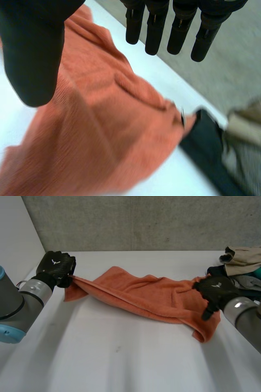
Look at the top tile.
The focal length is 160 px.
range to the dark garment at pixel <208, 143>	11.0 inches
range to pixel <205, 87>	25.2 inches
range to pixel <172, 62>	26.3 inches
range to pixel <252, 47>	21.1 inches
range to pixel <256, 142>	9.7 inches
